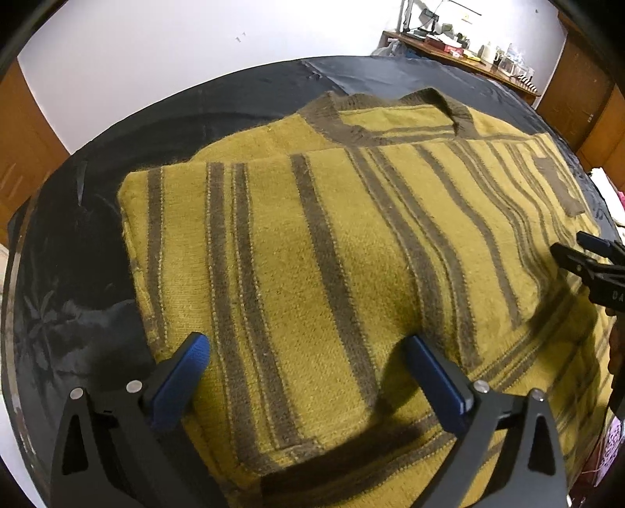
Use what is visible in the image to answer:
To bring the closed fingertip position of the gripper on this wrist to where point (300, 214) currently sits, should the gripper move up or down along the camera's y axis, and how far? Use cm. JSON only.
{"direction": "up", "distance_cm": 6.0}

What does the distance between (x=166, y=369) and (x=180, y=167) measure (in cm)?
12.1

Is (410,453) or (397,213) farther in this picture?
(397,213)

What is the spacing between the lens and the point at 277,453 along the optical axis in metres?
0.075

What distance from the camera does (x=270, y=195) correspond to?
12.6 cm

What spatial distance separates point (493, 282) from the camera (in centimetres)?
10.0

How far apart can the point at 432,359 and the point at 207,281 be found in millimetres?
107

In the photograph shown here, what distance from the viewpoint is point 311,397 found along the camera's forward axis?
0.087 metres

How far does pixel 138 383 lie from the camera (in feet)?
0.203

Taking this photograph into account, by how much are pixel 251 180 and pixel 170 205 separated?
5.2 cm

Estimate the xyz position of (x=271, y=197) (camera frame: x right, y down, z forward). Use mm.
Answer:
(-21, -37, 125)

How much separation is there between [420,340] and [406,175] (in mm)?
98

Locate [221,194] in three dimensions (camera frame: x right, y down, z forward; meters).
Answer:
(-0.051, -0.041, 0.128)

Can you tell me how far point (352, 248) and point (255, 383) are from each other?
0.073 meters

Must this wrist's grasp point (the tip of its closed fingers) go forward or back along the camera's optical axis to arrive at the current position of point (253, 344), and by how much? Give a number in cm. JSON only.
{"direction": "back", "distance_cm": 3.2}

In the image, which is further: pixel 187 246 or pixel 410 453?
pixel 187 246

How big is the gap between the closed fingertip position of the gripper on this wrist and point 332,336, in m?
0.034

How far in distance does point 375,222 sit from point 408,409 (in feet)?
0.295

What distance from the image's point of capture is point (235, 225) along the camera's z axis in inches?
4.73

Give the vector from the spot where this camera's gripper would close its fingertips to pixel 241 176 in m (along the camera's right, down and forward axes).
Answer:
(-0.041, -0.089, 0.003)

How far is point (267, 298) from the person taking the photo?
0.346 feet

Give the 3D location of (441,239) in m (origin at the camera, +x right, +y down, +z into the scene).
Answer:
(0.066, -0.014, 0.108)

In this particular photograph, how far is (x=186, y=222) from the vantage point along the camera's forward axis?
0.122 metres

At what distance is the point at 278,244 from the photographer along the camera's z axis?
11.2 centimetres
